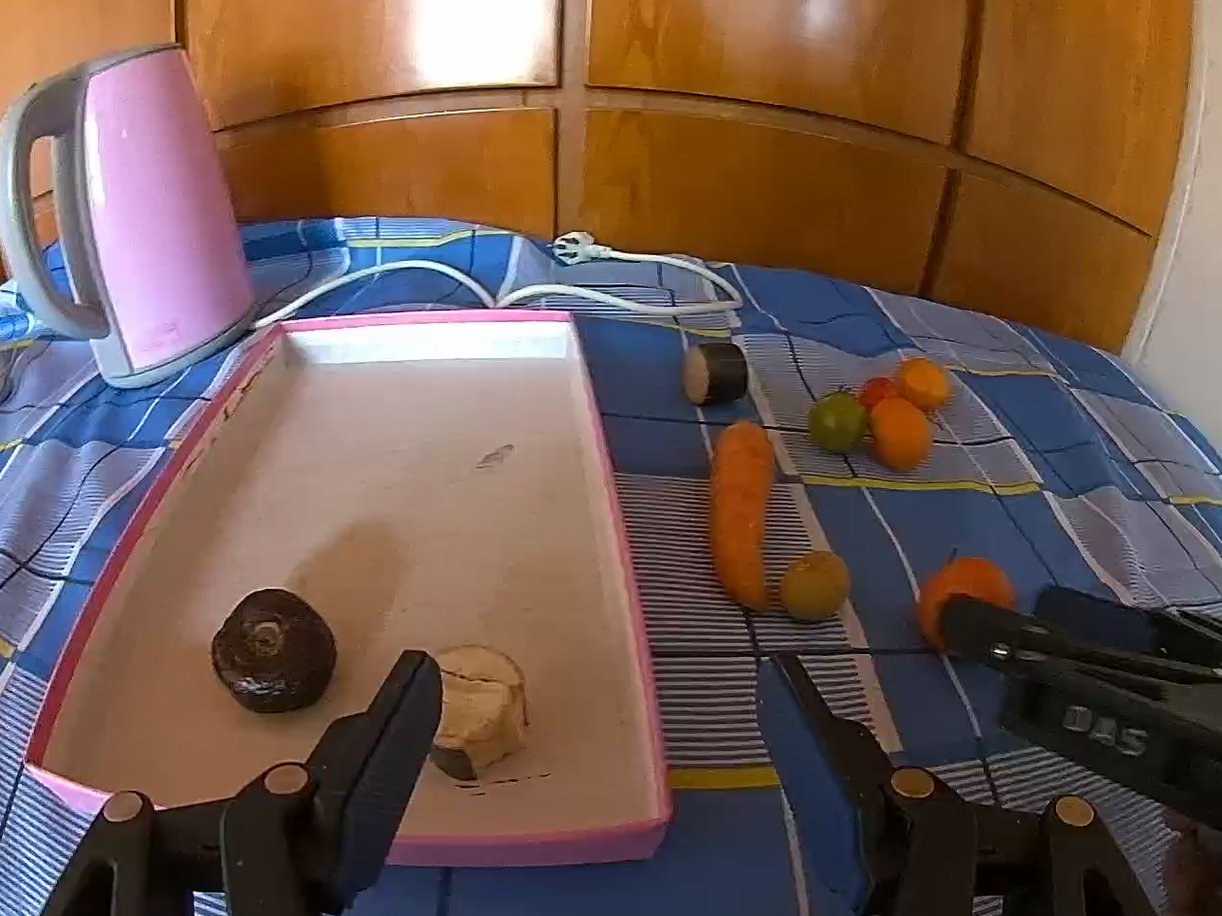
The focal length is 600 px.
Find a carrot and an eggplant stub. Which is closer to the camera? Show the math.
Carrot: pixel (742, 510), depth ≈ 23.1 cm
Eggplant stub: pixel (711, 373), depth ≈ 31.4 cm
Depths: 23.1 < 31.4
Closer: carrot
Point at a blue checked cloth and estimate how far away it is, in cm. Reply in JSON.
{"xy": [1037, 368], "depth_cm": 41.8}
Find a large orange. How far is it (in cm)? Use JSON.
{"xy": [968, 584], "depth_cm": 18.6}
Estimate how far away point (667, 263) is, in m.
0.48
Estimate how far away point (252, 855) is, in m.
0.06
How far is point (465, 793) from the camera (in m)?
0.15
